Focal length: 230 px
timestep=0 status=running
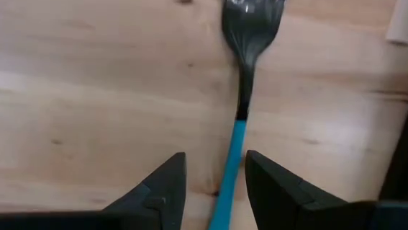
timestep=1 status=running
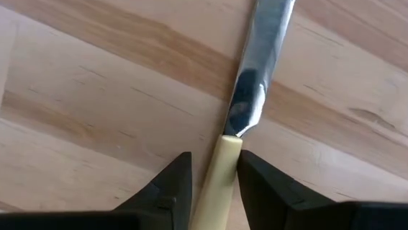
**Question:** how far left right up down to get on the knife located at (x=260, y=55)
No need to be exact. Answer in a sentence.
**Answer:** The offset is 2 centimetres right and 5 centimetres up.

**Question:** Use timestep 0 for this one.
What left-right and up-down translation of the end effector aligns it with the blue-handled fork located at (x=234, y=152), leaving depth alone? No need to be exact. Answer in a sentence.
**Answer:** The move is 1 centimetre right and 0 centimetres up.

